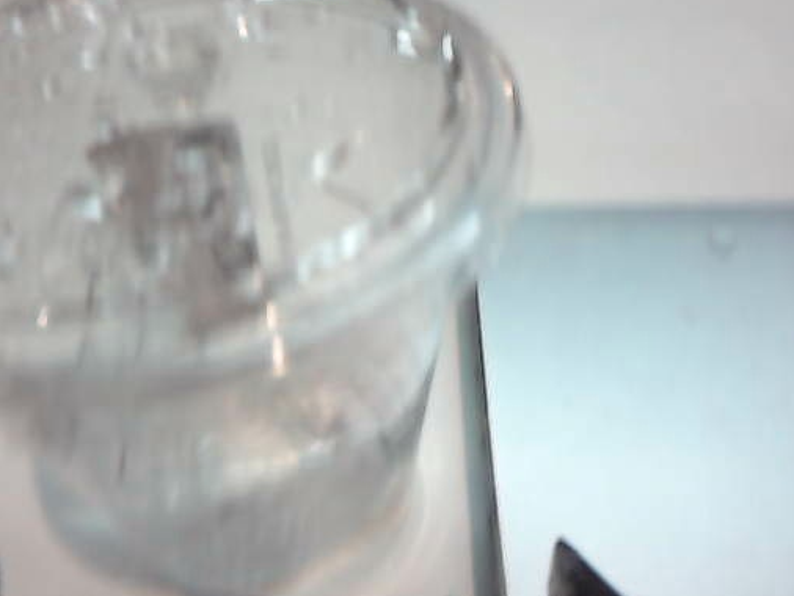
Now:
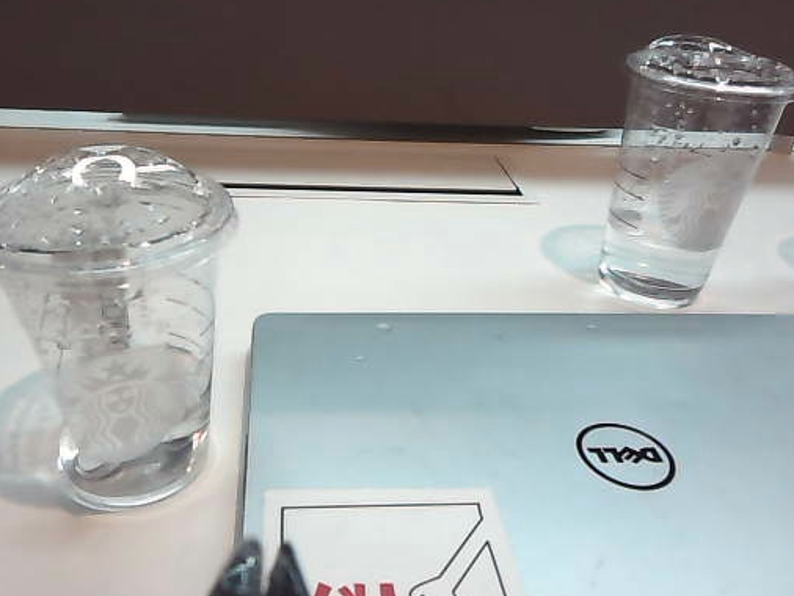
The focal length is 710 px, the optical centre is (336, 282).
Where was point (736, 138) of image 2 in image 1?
out of view
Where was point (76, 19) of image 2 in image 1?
out of view
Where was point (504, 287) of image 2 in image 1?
out of view
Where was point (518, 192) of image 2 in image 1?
out of view
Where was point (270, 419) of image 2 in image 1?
[526, 452]
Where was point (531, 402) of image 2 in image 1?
out of view
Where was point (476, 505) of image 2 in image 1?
out of view
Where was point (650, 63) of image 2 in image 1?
out of view
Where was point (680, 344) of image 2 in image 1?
out of view
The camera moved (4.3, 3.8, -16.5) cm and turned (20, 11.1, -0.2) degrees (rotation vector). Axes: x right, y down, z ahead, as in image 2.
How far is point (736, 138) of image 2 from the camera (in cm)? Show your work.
Same point in image 1: out of view, so can't triangulate
Depth ~ 39.8 cm
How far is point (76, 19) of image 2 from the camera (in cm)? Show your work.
Same point in image 1: out of view, so can't triangulate
Depth ~ 64.9 cm
